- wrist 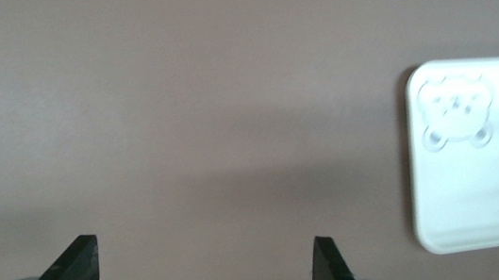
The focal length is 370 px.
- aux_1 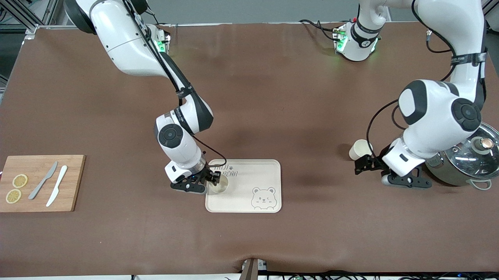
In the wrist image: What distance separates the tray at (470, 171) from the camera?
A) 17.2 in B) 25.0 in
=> A
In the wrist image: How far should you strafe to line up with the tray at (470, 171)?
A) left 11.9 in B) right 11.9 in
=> B
